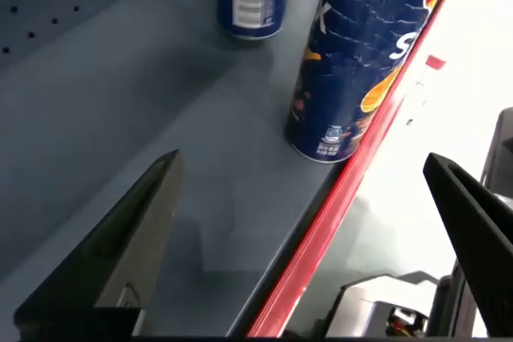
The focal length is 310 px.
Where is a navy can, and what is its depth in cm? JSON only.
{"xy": [250, 18], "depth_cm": 27.5}
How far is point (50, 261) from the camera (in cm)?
20.1
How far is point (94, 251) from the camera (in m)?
0.078
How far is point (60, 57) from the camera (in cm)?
28.8
